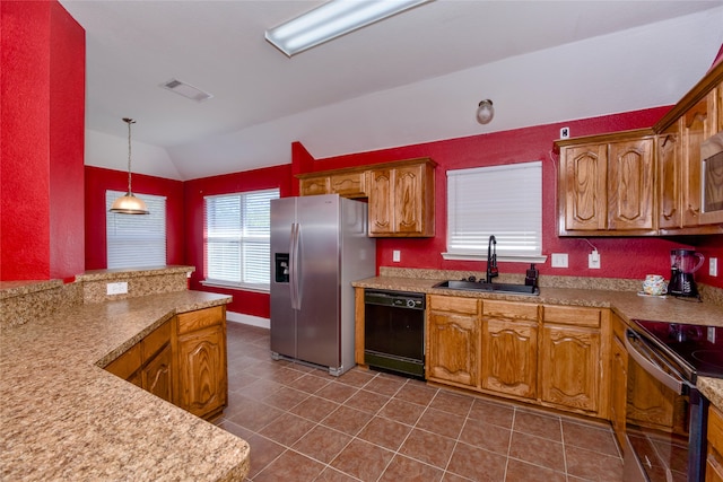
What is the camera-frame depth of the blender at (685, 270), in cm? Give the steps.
Edges: (685, 249), (685, 297)
True span across the line of sight ≈ 34.9 cm
Span in the image = 297 − 249 = 48 px
Focal length ≈ 320 px
Distance = focal length × true span ÷ span in the image = 320 × 34.9 ÷ 48 = 232.7 cm
